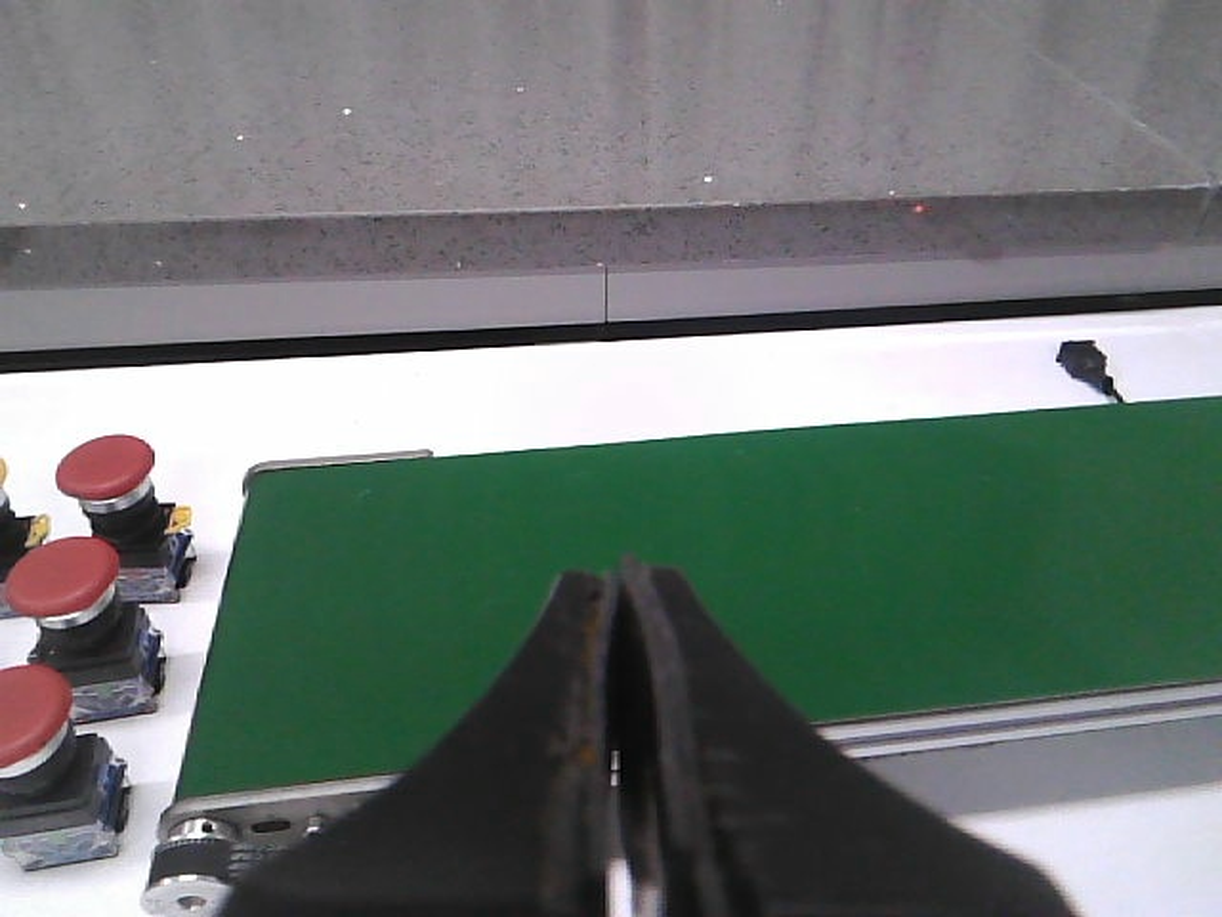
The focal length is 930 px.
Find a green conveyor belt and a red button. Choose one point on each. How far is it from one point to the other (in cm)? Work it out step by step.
Green conveyor belt: at (957, 562), depth ≈ 36.6 cm
Red button: at (104, 469), depth ≈ 39.2 cm
Gap in the image plane ≈ 34.7 cm
Depth gap = 39.2 - 36.6 = 2.6 cm
Distance = sqrt(gap in the image plane^2 + depth gap^2) = sqrt(34.7^2 + 2.6^2) = 34.8 cm
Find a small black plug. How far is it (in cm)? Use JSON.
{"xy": [1083, 362], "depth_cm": 57.4}
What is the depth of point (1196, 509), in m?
0.387
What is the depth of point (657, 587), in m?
0.109
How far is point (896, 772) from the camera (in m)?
0.360
